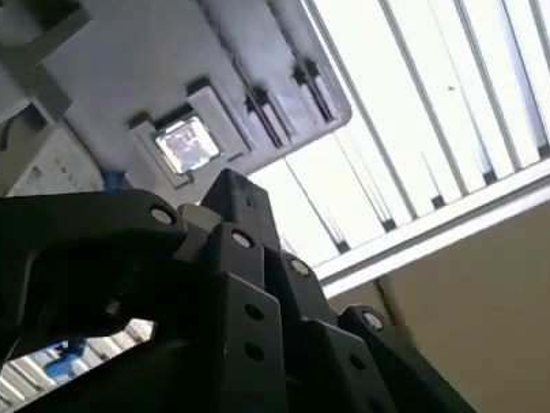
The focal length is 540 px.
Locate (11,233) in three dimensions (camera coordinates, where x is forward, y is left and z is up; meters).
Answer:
(0.081, 0.042, -0.004)

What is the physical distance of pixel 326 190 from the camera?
0.41 metres

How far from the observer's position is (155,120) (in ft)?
1.18

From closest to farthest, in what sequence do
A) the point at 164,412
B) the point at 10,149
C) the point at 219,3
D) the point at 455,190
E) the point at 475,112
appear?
the point at 164,412 → the point at 10,149 → the point at 219,3 → the point at 475,112 → the point at 455,190

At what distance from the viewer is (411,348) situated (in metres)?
0.11

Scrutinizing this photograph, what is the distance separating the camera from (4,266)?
7.4 cm

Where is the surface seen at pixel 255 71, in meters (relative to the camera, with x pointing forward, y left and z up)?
(0.348, 0.013, 0.086)

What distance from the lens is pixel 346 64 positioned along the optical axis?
1.182ft

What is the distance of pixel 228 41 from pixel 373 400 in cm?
28.9

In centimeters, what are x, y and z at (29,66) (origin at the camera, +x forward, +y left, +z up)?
(22.3, 10.6, 6.1)

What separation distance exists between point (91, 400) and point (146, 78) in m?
0.30

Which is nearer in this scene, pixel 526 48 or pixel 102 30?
pixel 102 30

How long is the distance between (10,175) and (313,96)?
0.18 meters

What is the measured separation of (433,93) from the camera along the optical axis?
1.234 feet

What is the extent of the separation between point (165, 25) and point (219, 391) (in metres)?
0.30

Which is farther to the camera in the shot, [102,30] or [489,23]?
[489,23]

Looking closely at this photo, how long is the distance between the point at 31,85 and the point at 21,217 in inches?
6.10

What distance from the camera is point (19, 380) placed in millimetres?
480

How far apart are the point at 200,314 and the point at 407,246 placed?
14.32 inches

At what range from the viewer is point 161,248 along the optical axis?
0.343 ft

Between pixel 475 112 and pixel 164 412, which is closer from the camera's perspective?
pixel 164 412

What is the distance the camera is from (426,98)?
1.239 feet

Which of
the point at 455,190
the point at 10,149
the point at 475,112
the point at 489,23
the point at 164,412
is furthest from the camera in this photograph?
the point at 455,190
